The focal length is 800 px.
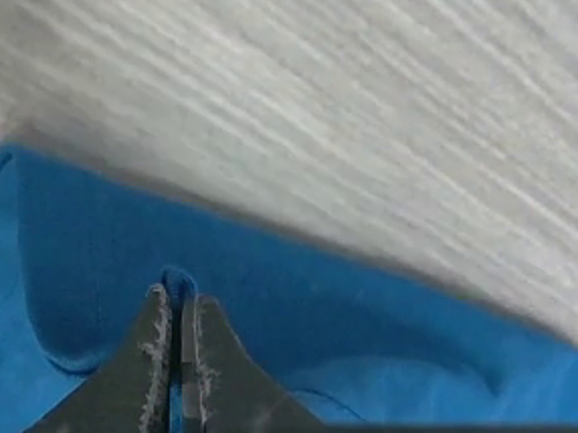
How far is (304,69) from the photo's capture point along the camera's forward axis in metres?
0.21

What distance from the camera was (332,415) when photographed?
26.3 cm

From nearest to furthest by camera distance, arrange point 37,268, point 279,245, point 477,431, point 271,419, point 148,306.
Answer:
point 477,431 < point 271,419 < point 148,306 < point 37,268 < point 279,245

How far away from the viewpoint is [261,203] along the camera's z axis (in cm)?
22.6

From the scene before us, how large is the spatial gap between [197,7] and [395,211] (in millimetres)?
90

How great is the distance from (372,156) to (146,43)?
0.251 feet

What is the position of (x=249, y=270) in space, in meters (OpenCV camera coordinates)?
(-0.012, 0.015, 0.230)

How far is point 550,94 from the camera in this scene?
0.828ft

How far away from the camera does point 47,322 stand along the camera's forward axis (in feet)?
0.69

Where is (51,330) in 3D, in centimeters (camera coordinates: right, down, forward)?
(-6.5, 3.1, 21.3)

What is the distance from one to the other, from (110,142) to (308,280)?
0.07 metres

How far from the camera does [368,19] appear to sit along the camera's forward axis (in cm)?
21.7

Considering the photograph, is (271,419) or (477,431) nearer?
(477,431)

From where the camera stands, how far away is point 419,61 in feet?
0.75

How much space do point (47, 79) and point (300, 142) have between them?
0.07m

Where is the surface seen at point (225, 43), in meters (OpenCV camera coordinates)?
(-0.017, -0.044, 0.202)

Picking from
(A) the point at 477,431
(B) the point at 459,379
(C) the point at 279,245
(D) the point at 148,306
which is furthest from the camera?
(B) the point at 459,379

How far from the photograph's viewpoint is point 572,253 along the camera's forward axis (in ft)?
0.94

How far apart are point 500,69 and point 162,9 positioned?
0.345ft

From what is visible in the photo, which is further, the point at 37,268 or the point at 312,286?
the point at 312,286

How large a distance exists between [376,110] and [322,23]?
32mm

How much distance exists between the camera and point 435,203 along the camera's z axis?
251 millimetres

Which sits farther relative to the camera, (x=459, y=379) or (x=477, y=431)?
(x=459, y=379)
